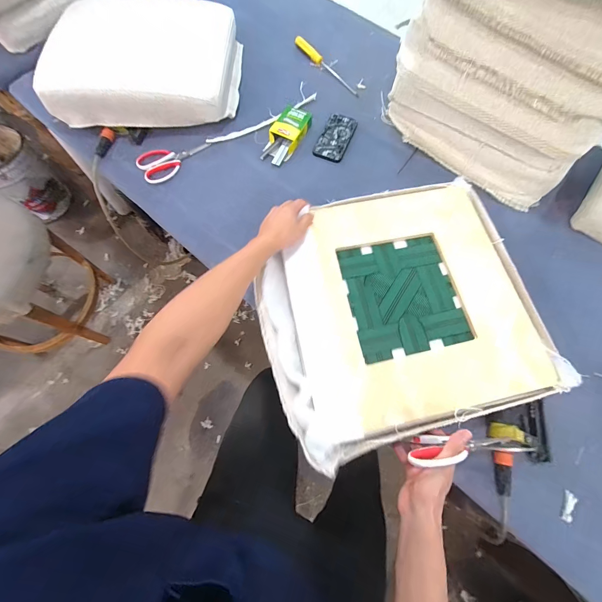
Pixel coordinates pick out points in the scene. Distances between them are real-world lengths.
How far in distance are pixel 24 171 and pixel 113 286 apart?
63.0cm

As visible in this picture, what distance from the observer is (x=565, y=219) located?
0.78 m

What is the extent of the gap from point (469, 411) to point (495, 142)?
628 mm

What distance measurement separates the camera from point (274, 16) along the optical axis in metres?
1.12

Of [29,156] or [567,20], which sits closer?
[567,20]

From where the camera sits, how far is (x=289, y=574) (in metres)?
0.47

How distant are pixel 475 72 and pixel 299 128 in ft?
1.34

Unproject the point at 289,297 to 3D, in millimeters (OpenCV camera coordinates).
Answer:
(-21, -8, 570)

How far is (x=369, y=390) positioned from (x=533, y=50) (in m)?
0.69

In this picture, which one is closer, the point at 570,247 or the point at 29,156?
the point at 570,247

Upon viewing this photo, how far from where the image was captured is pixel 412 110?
30.42 inches

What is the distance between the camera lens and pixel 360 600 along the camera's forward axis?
1.736 feet

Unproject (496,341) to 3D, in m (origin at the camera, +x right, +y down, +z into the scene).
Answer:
(0.344, 0.071, 0.544)

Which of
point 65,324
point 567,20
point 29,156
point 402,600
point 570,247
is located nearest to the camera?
point 402,600

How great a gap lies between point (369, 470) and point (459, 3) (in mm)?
1027

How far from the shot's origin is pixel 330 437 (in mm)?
483

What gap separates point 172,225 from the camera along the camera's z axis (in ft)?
2.27

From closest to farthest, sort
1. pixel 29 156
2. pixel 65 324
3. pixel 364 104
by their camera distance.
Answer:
1. pixel 364 104
2. pixel 65 324
3. pixel 29 156

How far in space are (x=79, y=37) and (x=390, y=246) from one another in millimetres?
941

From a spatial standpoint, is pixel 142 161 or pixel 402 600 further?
pixel 142 161

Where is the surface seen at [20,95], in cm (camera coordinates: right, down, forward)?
(-85.4, -62.7, 91.8)

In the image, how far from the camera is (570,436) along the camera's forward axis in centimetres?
58.7

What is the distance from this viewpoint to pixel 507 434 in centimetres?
57.1
